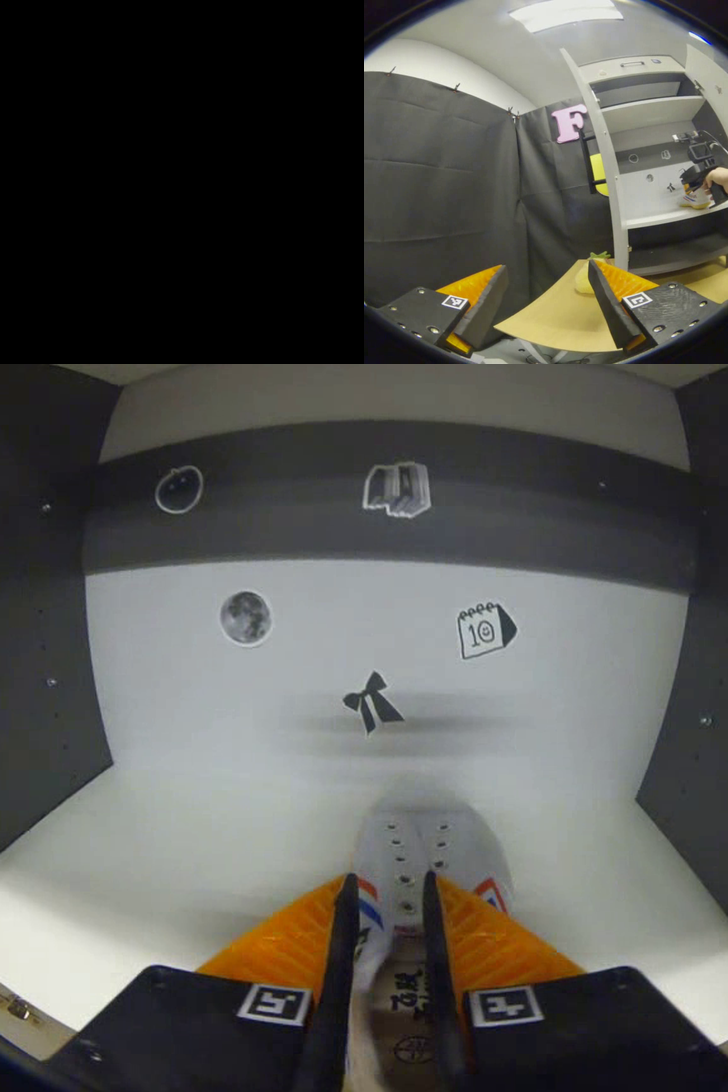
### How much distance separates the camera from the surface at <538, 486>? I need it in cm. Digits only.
18.9

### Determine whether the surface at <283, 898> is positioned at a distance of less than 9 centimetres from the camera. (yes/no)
No.

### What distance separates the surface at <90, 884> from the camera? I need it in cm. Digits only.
19.5

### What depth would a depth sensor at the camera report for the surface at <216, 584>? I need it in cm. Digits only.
23.5

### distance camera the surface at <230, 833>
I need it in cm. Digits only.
27.0

